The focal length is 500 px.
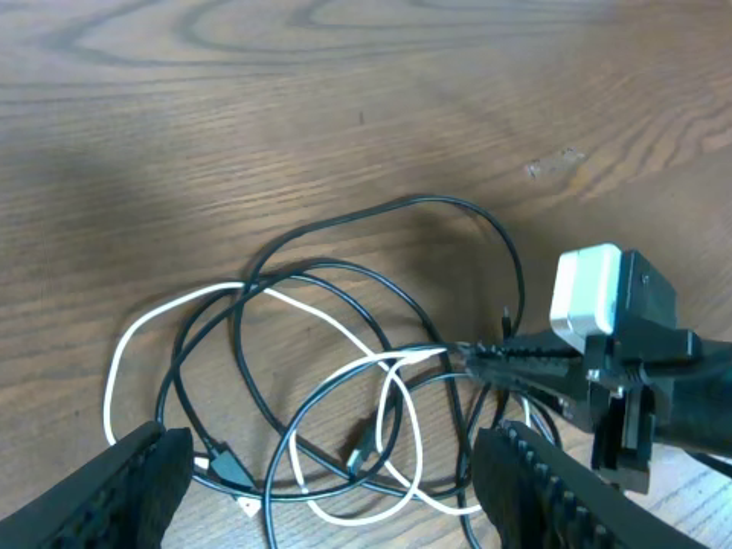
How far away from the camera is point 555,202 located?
1.536ft

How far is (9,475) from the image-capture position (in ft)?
0.814

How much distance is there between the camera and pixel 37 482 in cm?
25.2

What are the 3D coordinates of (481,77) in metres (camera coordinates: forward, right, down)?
(0.495, 0.113, -0.195)

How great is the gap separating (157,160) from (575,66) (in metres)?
0.461

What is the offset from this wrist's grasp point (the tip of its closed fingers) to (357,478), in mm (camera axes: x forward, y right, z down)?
(215, 1, 94)

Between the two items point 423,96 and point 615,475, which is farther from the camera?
point 423,96

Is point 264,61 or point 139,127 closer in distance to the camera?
point 139,127

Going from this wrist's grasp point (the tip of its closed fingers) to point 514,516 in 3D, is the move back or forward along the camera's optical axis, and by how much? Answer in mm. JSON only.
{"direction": "back", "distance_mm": 21}

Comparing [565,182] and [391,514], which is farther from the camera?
[565,182]

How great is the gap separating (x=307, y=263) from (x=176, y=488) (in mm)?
276

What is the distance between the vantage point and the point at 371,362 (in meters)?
0.340

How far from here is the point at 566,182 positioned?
48.3 centimetres

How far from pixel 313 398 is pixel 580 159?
36.7cm

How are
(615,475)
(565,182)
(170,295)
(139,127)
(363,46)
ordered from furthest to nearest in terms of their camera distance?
(565,182) → (363,46) → (139,127) → (170,295) → (615,475)

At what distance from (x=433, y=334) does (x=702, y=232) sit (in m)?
0.350

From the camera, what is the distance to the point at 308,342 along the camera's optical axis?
334 mm

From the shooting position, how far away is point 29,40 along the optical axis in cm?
33.7

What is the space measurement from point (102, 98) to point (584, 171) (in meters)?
0.433

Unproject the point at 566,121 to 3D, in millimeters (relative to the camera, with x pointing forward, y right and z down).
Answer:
(517, 204, -156)

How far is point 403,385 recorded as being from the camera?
0.339 m

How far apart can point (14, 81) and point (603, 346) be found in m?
0.392

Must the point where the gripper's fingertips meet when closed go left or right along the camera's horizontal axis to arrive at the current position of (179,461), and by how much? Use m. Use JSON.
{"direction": "left", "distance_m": 0.026}

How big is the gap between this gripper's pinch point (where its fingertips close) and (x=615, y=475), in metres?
0.208

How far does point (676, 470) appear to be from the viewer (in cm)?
40.9

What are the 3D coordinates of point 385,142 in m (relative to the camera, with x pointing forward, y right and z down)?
(0.421, 0.015, -0.111)

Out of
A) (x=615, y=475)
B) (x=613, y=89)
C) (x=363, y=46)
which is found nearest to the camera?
(x=615, y=475)
